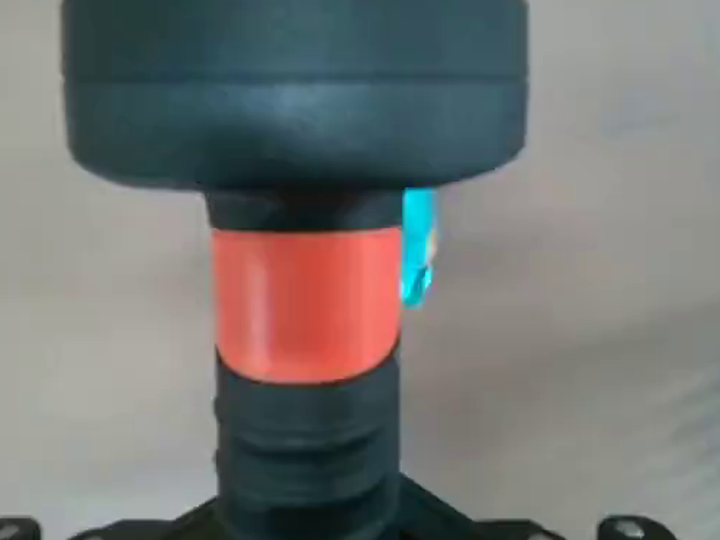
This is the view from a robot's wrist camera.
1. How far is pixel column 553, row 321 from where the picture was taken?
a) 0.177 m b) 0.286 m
b
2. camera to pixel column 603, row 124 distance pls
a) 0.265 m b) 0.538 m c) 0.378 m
a
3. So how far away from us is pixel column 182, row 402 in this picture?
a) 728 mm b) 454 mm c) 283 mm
c
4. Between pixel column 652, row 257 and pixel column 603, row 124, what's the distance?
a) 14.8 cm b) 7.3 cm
b
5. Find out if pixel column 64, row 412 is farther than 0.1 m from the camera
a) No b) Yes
b
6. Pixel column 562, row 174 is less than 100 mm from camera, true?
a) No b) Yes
a
